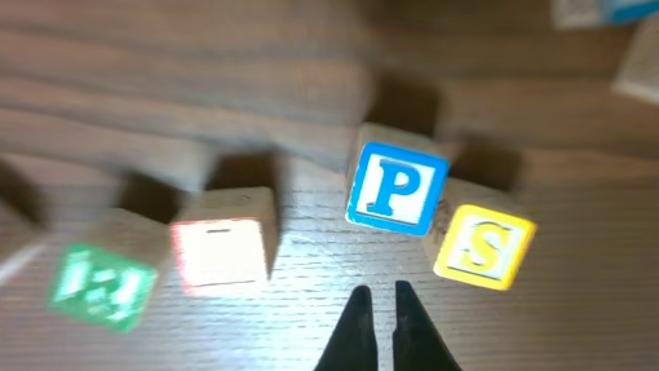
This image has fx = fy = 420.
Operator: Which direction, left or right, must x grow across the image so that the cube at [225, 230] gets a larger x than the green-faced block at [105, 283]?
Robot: right
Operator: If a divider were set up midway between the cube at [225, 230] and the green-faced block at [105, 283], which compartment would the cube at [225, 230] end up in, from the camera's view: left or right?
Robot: right
